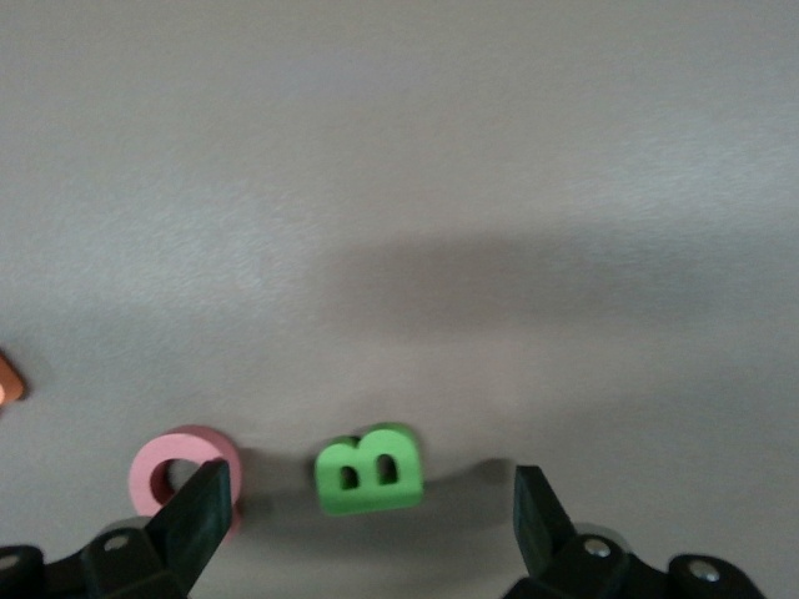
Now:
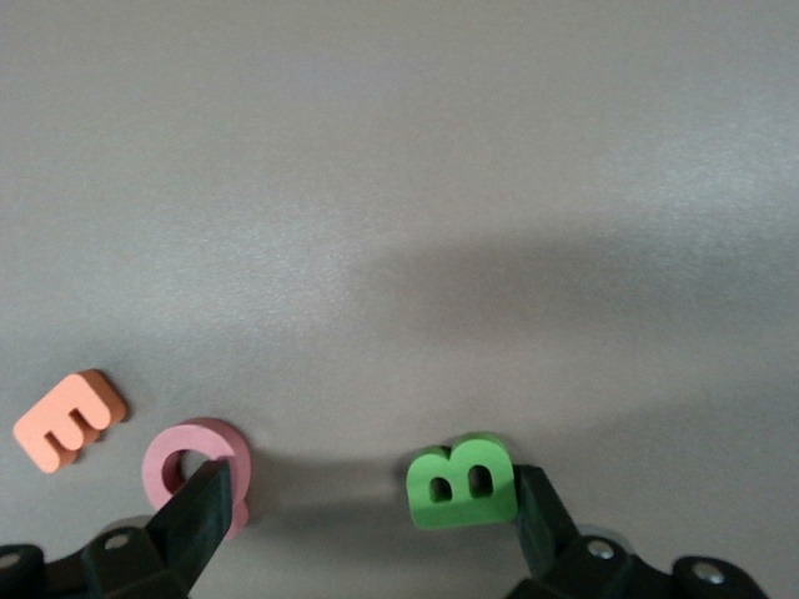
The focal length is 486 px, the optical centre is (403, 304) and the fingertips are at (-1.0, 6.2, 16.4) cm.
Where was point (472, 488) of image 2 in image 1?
[379, 476]
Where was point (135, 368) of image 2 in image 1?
[35, 345]
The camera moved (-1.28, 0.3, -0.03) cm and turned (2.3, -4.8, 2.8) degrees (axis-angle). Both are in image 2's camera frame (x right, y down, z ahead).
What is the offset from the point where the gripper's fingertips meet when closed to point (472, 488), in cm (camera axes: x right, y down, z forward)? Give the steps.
In image 1: (379, 476)
Lens distortion: small
Without the rotation = (379, 476) rotated by (-2.3, 4.8, -2.8) degrees = (429, 498)
Parallax in x = 429 - 472 = -43 px
Pixels from centre = 429 - 403 = 26 px
Depth = (focal length · move right - pixels from centre · move ahead) / parallax = (486 · (-1.28) - 26 · (-0.03)) / (-43) = (-622.08 - (-0.78)) / (-43) = -621.3 / (-43) = 14.4 cm
Right of the camera = (x - centre x) · depth / focal length = (472 - 403) · 14.4 / 486 = 2.0 cm
Down from the camera = (y - centre y) · depth / focal length = (488 - 304) · 14.4 / 486 = 5.5 cm
Offset = (right, down, depth) - fingertips = (2.0, 5.5, 14.4) - (-1.0, 6.2, 16.4) = (3.0, -0.7, -2.0) cm
Would the fingertips close on that exact spot? maybe
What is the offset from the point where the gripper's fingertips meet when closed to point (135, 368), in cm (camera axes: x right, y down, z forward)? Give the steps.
In image 1: (35, 345)
Lens distortion: small
Without the rotation = (35, 345) rotated by (-2.3, 4.8, -2.8) degrees = (97, 378)
Parallax in x = 97 - 135 = -38 px
Pixels from centre = 97 - 403 = -306 px
Depth = (focal length · move right - pixels from centre · move ahead) / parallax = (486 · (-1.28) - (-306) · (-0.03)) / (-38) = (-622.08 - 9.18) / (-38) = -631.26 / (-38) = 16.6 cm
Right of the camera = (x - centre x) · depth / focal length = (135 - 403) · 16.6 / 486 = -9.2 cm
Down from the camera = (y - centre y) · depth / focal length = (368 - 304) · 16.6 / 486 = 2.2 cm
Offset = (right, down, depth) - fingertips = (-9.2, 2.2, 16.6) - (-1.0, 6.2, 16.4) = (-8.2, -4.0, 0.2) cm
Would the fingertips close on that exact spot? no
